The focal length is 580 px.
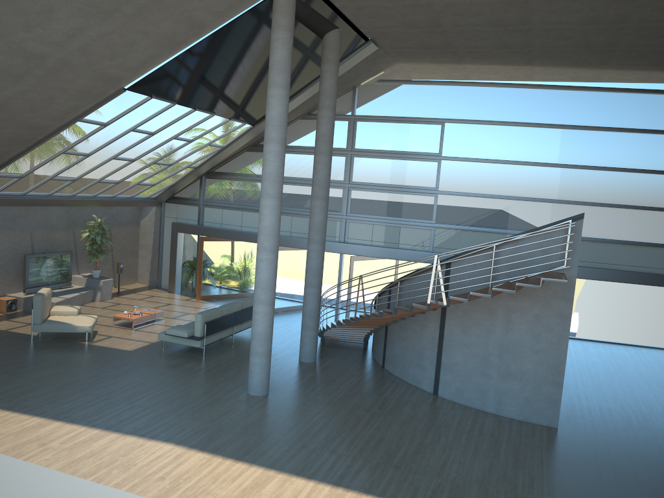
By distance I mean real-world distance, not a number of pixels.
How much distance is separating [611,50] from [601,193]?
11.8 feet

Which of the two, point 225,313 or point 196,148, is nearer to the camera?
point 225,313

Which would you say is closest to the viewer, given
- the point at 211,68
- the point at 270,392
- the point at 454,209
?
the point at 270,392

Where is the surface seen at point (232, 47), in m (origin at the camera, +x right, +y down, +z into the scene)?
(-1.84, -3.73, 10.61)

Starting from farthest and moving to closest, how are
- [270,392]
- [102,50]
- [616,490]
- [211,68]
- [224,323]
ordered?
[224,323], [211,68], [270,392], [102,50], [616,490]

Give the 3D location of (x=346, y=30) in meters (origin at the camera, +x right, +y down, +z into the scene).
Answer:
(0.30, -4.50, 11.85)

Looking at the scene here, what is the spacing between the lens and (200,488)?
272 inches

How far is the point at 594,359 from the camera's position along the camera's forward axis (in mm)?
14395

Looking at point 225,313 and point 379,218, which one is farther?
point 379,218

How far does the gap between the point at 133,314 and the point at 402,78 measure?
9.78 metres

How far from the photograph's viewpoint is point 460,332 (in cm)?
1044

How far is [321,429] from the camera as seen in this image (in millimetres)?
8883

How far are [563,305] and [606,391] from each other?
3.60 metres

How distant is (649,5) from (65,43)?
930 centimetres

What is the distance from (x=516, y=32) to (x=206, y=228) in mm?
10388

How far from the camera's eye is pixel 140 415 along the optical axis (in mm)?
8861

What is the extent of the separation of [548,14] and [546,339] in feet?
18.9

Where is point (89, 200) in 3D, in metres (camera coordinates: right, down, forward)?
(-6.59, -1.31, 15.65)

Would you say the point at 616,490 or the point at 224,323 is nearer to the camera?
the point at 616,490

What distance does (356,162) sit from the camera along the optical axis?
15761mm

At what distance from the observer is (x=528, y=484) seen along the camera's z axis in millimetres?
7650

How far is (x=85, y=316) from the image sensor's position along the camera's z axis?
42.7 ft

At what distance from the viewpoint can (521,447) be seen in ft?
28.9
